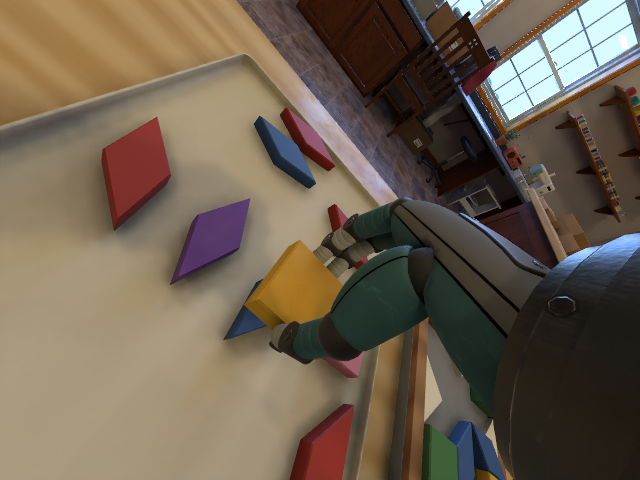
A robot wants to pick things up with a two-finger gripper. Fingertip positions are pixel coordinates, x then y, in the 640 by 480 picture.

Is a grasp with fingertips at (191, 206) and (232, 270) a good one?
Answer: Yes

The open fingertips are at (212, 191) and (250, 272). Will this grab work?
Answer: Yes

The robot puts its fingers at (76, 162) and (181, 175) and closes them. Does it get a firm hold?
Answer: Yes

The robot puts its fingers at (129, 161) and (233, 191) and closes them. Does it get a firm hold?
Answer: No

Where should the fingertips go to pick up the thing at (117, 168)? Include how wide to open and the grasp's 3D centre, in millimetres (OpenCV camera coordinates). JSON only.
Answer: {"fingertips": [[77, 165], [181, 175]], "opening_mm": 59, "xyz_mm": [-130, -48, 175]}

